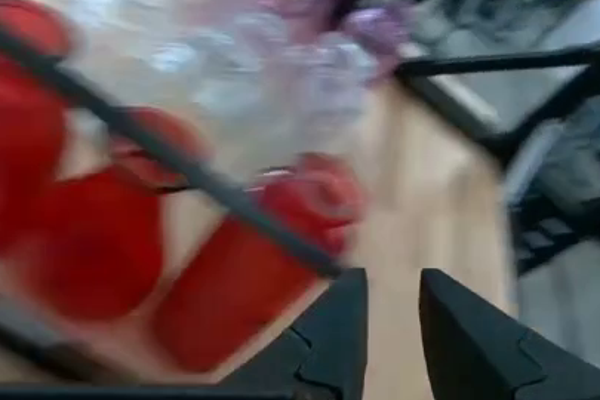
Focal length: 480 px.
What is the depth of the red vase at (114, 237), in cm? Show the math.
Actual size ~ 5.8 cm
Endpoints: (27, 232), (162, 241)
Apparent size = sqrt((162 - 27)**2 + (241 - 232)**2) = 135 px
Distance = focal length * actual size / apparent size = 480 * 5.8 / 135 = 20.6 cm
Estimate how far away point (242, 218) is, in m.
0.153
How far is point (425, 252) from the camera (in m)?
0.514
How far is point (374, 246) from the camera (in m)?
0.469
